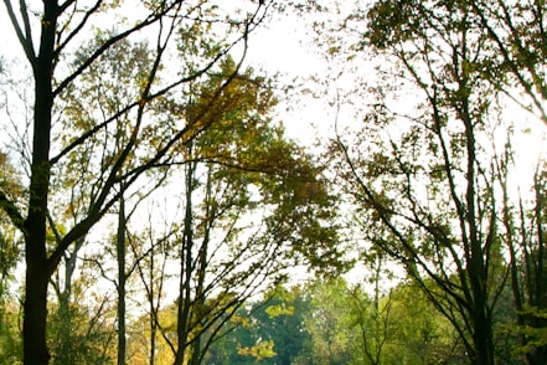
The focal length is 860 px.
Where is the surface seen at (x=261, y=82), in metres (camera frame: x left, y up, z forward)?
(0.27, 2.01, 17.79)

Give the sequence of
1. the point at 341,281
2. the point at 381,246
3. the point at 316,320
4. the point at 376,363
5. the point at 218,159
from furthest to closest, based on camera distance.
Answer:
the point at 316,320, the point at 376,363, the point at 341,281, the point at 381,246, the point at 218,159

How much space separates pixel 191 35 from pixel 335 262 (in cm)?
1035

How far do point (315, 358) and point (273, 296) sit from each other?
3528cm

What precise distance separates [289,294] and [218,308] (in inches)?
98.8

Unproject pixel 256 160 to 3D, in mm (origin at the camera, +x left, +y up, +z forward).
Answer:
(397, 452, 18972)

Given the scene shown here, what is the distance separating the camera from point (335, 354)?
191ft

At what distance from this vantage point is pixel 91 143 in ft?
82.0

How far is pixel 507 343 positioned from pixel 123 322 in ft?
50.8

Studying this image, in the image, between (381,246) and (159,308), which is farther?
(159,308)

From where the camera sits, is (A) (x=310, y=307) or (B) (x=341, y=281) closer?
(B) (x=341, y=281)

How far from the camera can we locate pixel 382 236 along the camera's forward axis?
26.1 metres

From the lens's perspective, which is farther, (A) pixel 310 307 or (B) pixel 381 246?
(A) pixel 310 307

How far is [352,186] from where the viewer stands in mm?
24700

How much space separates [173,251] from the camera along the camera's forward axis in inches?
1111

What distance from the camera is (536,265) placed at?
2884cm

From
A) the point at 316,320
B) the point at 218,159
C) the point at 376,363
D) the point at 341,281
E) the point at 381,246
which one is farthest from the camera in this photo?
the point at 316,320

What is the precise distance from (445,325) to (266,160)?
1295 inches

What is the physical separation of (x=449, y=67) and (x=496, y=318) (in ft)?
80.6

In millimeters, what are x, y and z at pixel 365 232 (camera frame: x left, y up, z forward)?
(-2742, -1543, 25994)

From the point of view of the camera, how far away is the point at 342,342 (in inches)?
1943

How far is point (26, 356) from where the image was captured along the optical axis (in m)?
15.4

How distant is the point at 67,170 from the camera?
25.7 m
